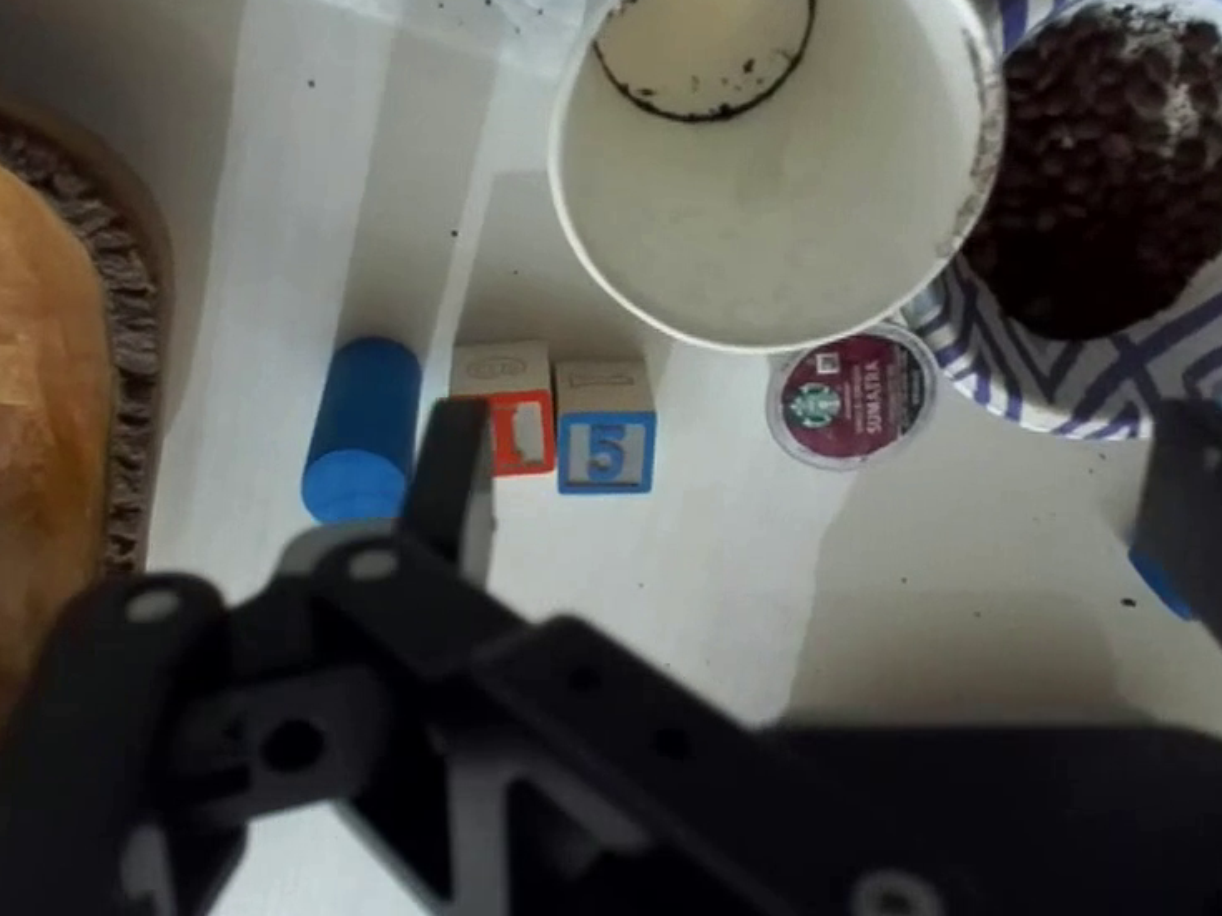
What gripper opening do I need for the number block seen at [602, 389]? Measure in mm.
29
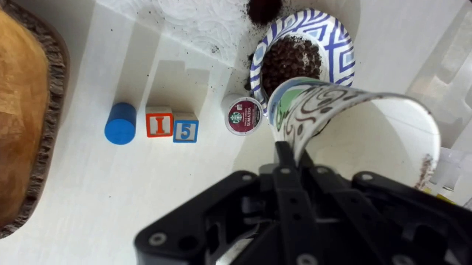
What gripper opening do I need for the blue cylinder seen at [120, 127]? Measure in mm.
28
